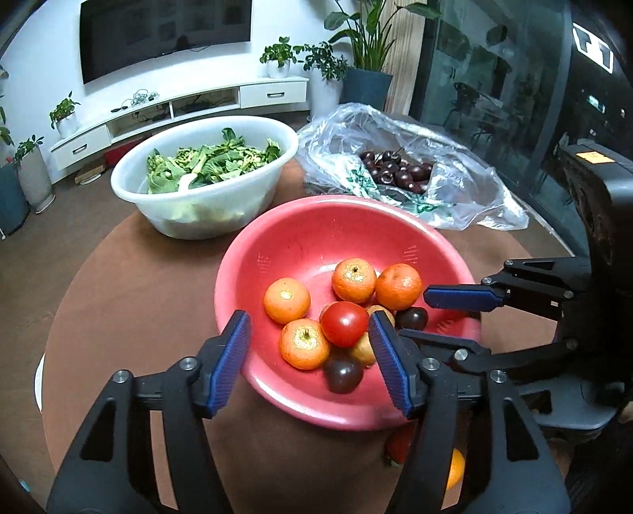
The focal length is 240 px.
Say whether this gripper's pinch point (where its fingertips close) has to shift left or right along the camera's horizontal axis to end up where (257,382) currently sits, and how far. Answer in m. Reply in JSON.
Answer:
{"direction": "left", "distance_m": 0.027}

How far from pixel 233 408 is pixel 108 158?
2027mm

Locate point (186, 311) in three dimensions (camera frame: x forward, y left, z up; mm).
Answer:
(196, 110, -52)

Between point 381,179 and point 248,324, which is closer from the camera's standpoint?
point 248,324

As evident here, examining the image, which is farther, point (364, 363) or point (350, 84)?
point (350, 84)

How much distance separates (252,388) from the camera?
0.516 ft

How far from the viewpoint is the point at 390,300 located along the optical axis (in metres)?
0.179

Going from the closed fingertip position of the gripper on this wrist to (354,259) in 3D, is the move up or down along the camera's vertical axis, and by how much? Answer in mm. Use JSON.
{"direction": "up", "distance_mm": 30}

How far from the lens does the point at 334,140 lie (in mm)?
276

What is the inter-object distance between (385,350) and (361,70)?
2158 millimetres

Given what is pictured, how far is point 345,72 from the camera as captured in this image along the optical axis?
1.631 meters

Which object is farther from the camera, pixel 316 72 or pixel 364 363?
pixel 316 72

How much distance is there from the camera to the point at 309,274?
22.8cm

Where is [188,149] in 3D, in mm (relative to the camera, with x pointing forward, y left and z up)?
(296, 172, 149)

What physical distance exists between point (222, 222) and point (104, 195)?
153.5 cm

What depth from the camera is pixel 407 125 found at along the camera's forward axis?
28.2 centimetres

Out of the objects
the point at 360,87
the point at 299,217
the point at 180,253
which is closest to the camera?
the point at 299,217

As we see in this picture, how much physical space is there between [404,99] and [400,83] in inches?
7.10

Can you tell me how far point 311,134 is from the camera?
0.889 feet

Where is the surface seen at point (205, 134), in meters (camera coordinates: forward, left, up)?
(0.323, 0.161, 0.186)

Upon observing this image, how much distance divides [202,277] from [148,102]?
1723 millimetres

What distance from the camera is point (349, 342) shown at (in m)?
0.151

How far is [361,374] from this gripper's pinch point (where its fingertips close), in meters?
0.060

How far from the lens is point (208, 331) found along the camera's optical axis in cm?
18.6

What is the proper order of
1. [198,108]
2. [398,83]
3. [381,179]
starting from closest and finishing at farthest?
[381,179]
[198,108]
[398,83]

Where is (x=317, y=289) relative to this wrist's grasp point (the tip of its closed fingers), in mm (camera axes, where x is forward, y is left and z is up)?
(89, -8, 3)

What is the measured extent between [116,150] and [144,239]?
5.823 ft
